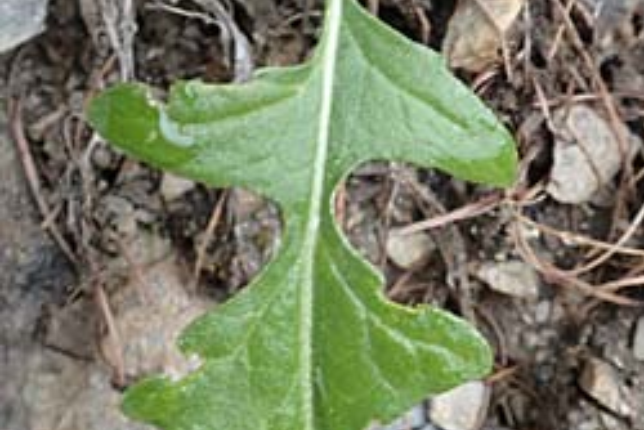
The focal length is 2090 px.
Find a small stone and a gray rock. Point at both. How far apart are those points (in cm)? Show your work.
Small stone: at (485, 6), depth ≈ 28.2 cm
Gray rock: at (583, 155), depth ≈ 28.4 cm
Difference across the image ≈ 2.4 cm
Depth difference = 28.4 - 28.2 = 0.2 cm
Distance = sqrt(difference across the image^2 + depth difference^2) = sqrt(2.4^2 + 0.2^2) = 2.4 cm
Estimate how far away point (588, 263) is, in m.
0.281
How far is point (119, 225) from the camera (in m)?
0.284
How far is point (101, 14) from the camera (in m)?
0.282
